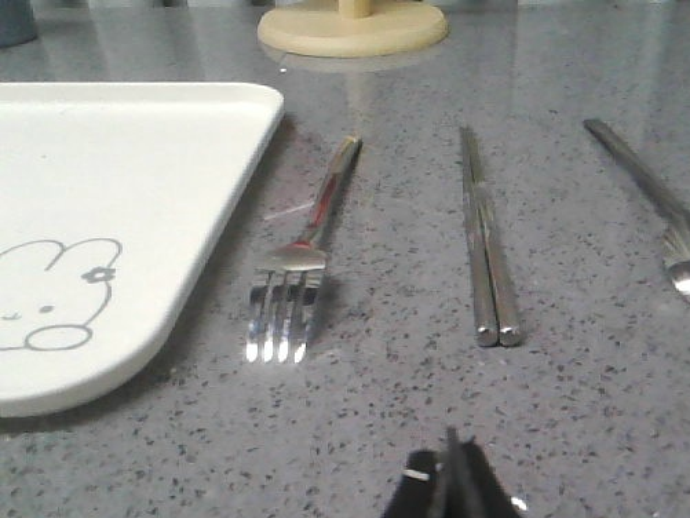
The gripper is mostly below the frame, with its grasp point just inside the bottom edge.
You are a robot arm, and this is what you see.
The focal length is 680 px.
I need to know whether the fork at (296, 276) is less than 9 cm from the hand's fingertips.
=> nope
